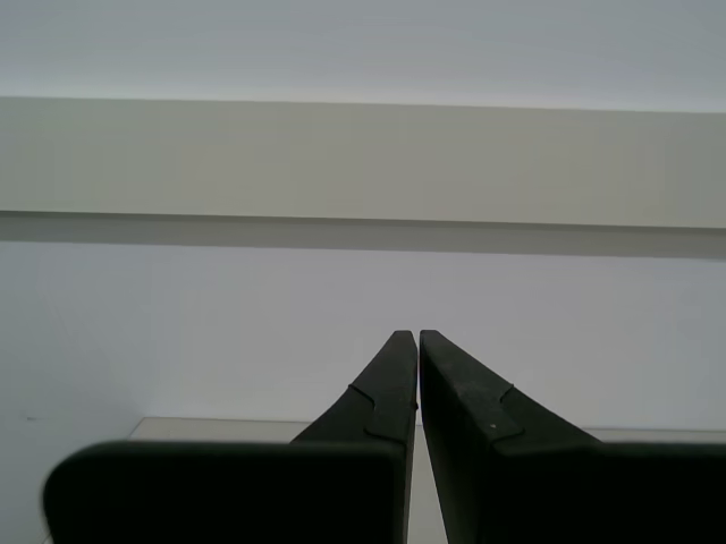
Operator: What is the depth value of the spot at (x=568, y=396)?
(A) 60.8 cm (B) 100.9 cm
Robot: A
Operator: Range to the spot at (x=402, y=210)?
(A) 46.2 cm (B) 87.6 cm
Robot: A
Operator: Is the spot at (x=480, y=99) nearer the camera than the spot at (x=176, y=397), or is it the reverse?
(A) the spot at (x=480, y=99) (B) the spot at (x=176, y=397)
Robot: A
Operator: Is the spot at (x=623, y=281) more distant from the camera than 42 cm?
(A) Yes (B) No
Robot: A
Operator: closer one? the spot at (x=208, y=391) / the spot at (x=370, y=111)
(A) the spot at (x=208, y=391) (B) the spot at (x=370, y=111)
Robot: B
